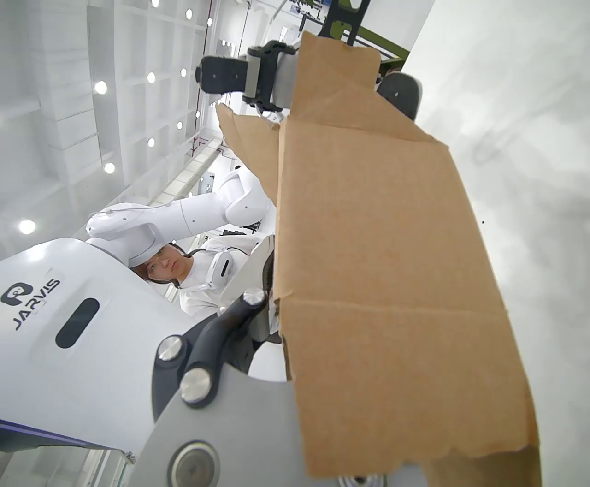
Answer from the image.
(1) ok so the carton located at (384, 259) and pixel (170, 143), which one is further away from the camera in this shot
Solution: pixel (170, 143)
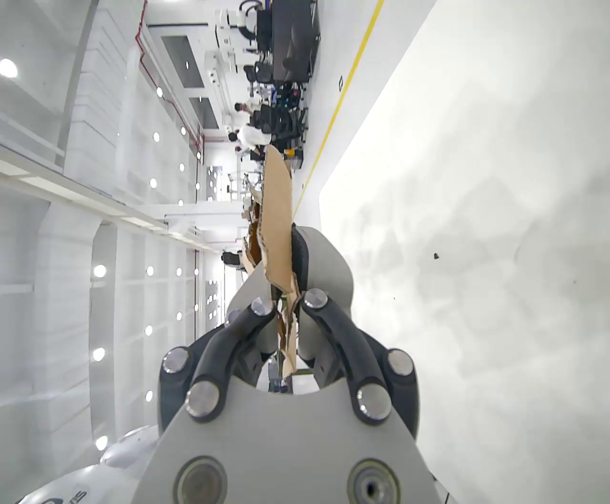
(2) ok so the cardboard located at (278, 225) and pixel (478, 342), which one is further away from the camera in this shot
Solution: pixel (478, 342)
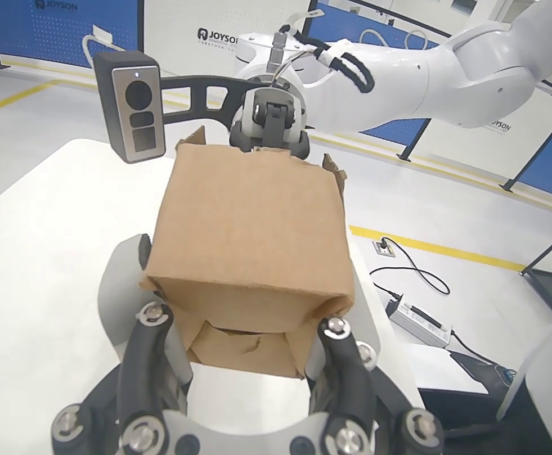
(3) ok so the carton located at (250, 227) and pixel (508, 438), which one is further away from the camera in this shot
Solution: pixel (508, 438)
